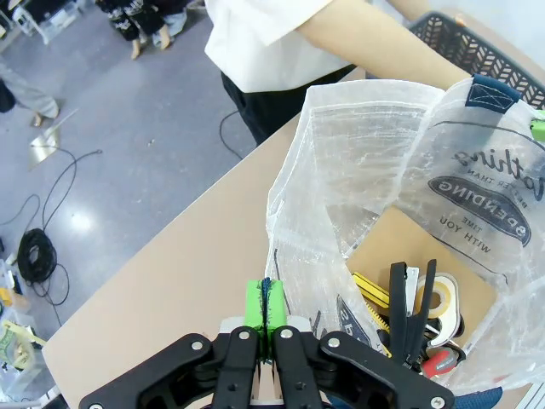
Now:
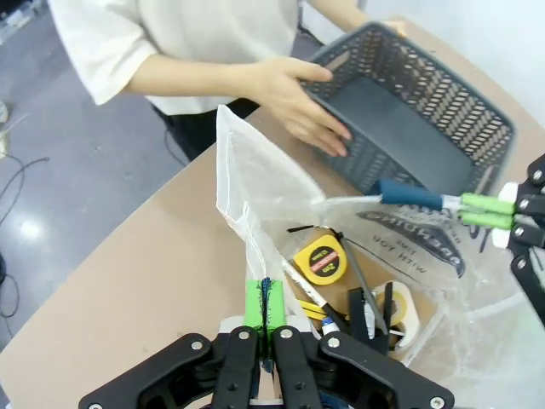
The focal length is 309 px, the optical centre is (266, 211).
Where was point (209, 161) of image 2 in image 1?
[276, 148]
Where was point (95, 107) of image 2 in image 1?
[148, 101]
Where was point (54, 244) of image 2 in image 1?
[106, 235]
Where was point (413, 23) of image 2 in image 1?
[467, 13]
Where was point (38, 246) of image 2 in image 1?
[90, 237]
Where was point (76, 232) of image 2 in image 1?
[129, 223]
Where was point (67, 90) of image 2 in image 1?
[119, 85]
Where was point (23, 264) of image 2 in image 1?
[74, 254]
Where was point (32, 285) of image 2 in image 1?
[83, 275]
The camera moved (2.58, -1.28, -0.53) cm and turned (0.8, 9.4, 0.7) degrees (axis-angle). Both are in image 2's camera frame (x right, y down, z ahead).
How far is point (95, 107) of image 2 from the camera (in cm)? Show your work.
Match in image 1: (148, 101)
Lens distortion: too large to triangulate
Depth ~ 162.6 cm
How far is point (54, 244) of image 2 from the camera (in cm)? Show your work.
Match in image 1: (106, 235)
Lens distortion: too large to triangulate
Depth ~ 133.3 cm
